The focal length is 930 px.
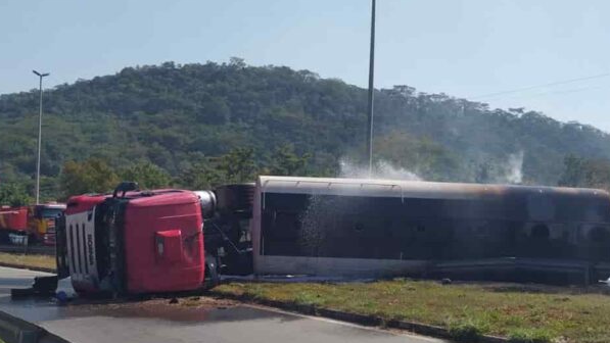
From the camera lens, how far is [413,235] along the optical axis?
23.1m

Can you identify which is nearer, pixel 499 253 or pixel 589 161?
pixel 499 253

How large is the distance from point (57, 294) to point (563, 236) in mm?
12434

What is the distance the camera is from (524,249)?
23.4 m

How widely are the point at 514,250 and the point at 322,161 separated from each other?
39.3 metres

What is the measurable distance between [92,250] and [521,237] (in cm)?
1077

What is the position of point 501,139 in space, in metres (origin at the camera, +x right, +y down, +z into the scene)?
(12.54, -2.04, 60.26)

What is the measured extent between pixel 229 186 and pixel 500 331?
11481mm

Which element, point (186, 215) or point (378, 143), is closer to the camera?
point (186, 215)

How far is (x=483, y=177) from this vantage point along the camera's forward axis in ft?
131

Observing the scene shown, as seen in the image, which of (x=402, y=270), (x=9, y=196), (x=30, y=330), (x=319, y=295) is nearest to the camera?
(x=30, y=330)

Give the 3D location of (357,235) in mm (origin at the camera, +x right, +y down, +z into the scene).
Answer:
(1278, 1574, 22845)

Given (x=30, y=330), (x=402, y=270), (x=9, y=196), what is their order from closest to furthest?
(x=30, y=330), (x=402, y=270), (x=9, y=196)

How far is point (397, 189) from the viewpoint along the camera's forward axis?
76.4ft

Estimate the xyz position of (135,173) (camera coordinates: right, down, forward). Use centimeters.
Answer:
(-966, 8, 5236)

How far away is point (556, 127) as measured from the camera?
66884mm

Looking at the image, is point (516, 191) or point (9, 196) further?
point (9, 196)

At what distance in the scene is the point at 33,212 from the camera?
173ft

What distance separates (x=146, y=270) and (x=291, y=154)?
1164 inches

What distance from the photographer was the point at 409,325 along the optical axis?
1430cm

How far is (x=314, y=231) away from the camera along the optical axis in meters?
22.6

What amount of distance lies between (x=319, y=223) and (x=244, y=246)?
6.37 ft

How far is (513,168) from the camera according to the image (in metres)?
44.4
